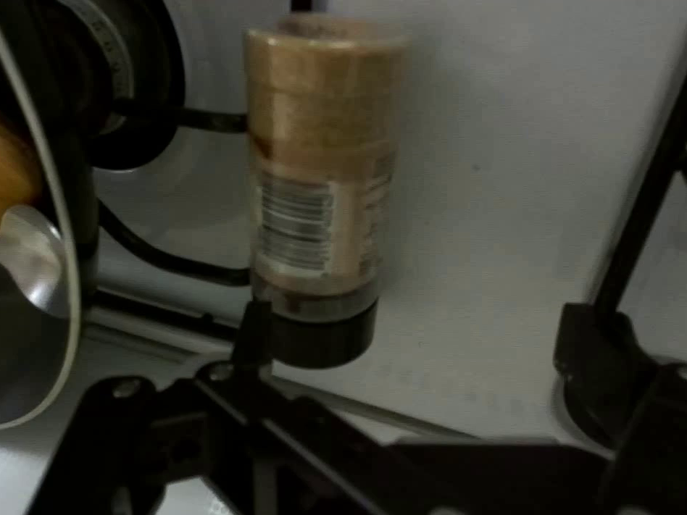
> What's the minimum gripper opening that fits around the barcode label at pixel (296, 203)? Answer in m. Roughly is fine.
Looks like 0.02 meters.
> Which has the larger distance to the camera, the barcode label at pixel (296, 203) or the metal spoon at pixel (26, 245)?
Farther: the metal spoon
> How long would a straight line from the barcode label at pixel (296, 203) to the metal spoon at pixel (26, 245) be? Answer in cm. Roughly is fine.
Straight line: 10 centimeters.
